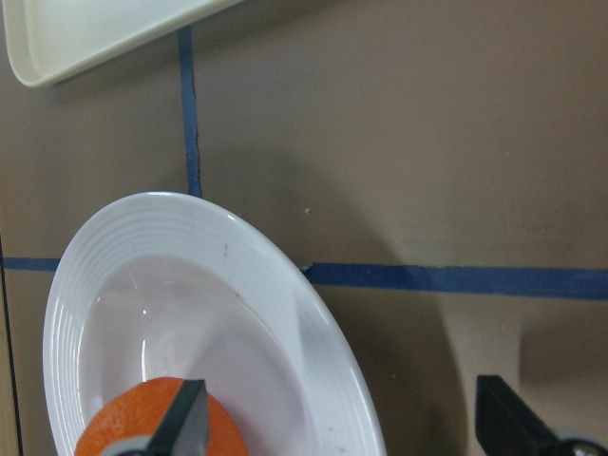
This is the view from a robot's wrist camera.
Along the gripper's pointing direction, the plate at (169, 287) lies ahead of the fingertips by 2.5 inches.
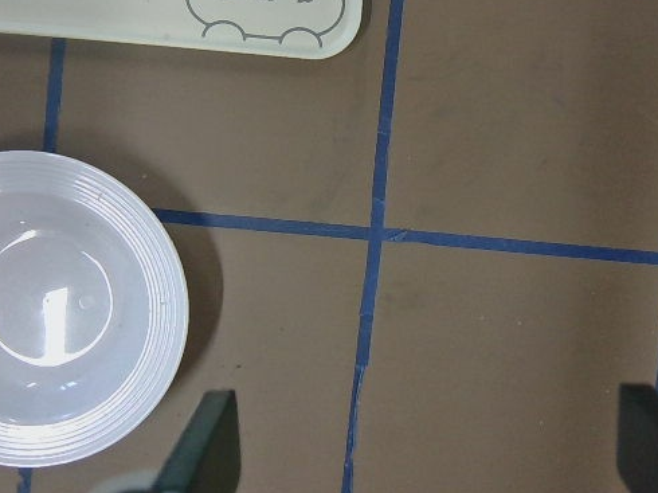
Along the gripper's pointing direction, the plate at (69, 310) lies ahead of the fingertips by 11.6 inches.
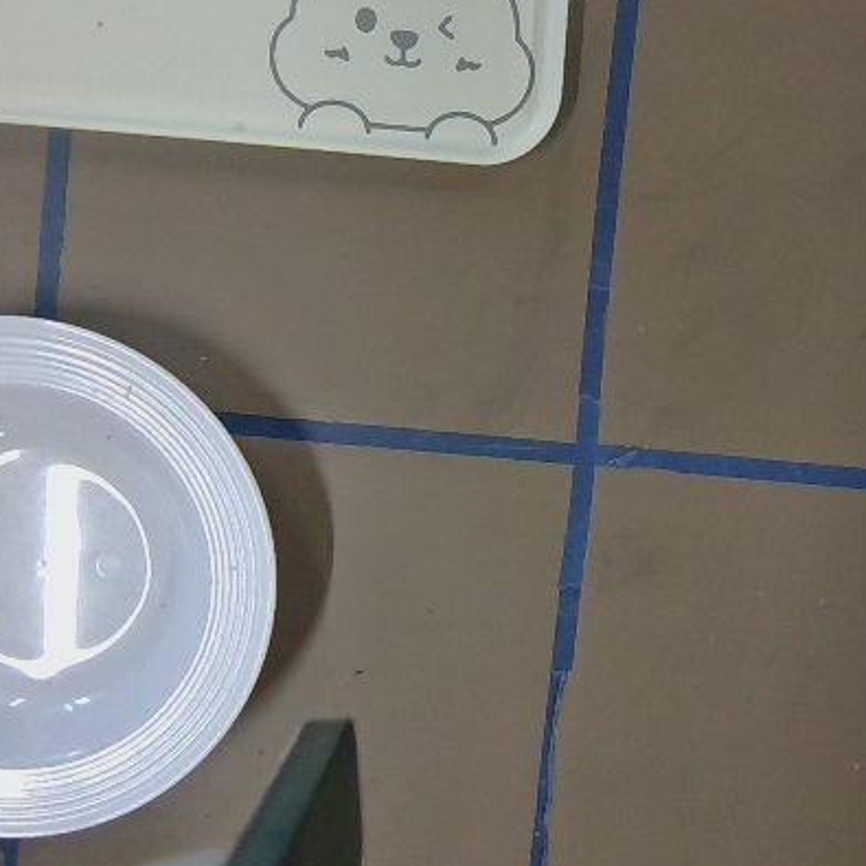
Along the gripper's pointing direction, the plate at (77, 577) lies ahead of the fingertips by 11.4 inches.
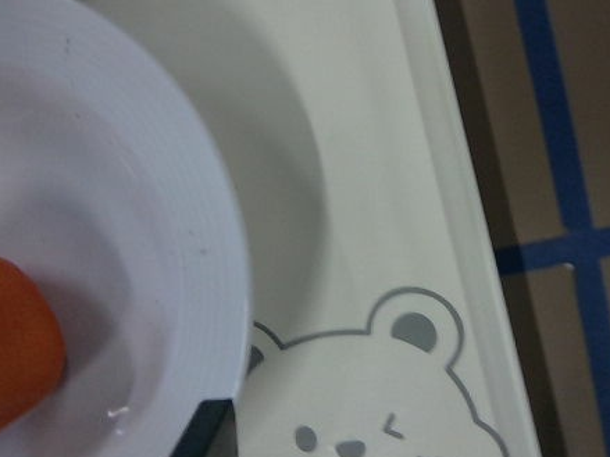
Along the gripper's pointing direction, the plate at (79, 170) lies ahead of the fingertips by 3.7 inches.
